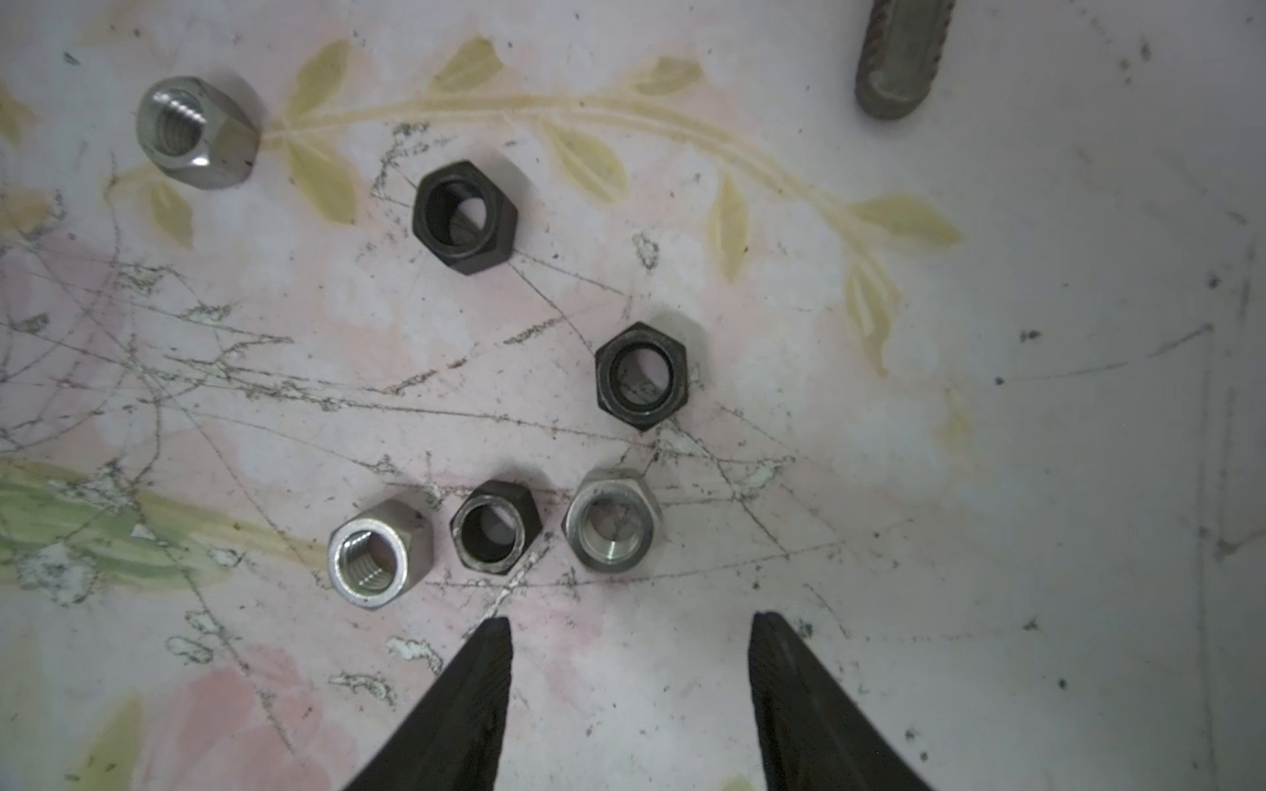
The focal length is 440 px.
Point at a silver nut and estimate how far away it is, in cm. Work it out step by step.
Location: (195, 133)
Endpoints: (174, 178), (218, 90)
Apparent span = sqrt((218 - 174)^2 + (178 - 90)^2) = 98 px
Physical span ≈ 2.6 cm
Distance = focal length * physical span / apparent span = 440 * 2.6 / 98 = 11.7 cm
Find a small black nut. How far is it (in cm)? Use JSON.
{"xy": [494, 525], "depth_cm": 12.7}
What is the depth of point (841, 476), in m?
0.121
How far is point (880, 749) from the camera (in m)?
0.061
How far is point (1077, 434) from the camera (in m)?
0.117
